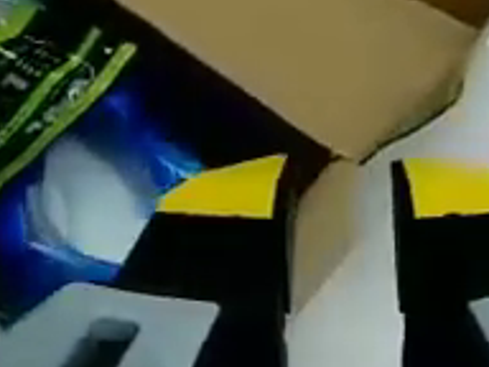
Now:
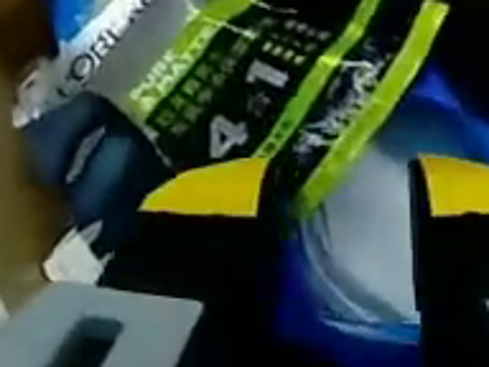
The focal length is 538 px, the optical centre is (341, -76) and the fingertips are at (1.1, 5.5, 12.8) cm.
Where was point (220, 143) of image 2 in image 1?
out of view
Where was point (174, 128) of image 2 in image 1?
out of view
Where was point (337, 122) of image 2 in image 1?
[52, 115]
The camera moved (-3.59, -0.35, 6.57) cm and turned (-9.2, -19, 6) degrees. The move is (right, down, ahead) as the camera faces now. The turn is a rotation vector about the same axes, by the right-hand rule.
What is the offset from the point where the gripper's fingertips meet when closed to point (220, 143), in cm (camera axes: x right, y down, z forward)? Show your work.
Match in image 1: out of view, so can't triangulate
Depth by eye ~ 14.4 cm
Right of the camera ~ -3.5 cm
Down from the camera ~ 6.4 cm
From the fingertips = (right, down, depth) - fingertips = (-3.5, 6.4, 14.4) - (1.1, 5.5, 12.8) = (-4.6, 0.9, 1.6) cm
Between the fingers? no
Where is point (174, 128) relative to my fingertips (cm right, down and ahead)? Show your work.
Match in image 1: out of view, so can't triangulate
Depth by eye ~ 15.4 cm
Right of the camera ~ -5.2 cm
Down from the camera ~ 6.4 cm
From the fingertips = (right, down, depth) - fingertips = (-5.2, 6.4, 15.4) - (1.1, 5.5, 12.8) = (-6.3, 0.9, 2.6) cm
Between the fingers? no
